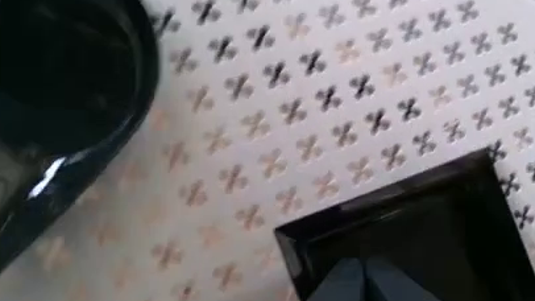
The scene depth at the square black plate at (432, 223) is 5 inches.
Compared with the jaws, the square black plate is off to the right.
